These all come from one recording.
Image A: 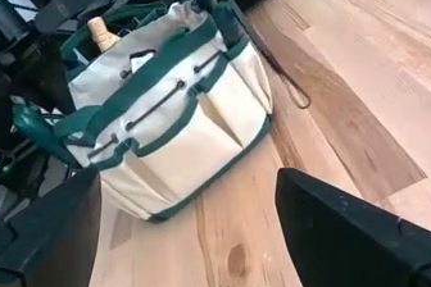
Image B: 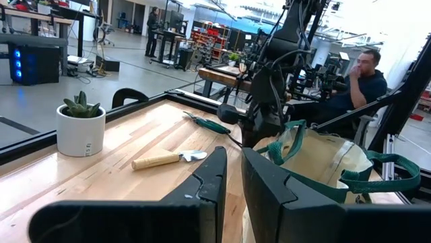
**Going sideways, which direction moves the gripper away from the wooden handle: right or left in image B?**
right

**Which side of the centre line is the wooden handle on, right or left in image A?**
left

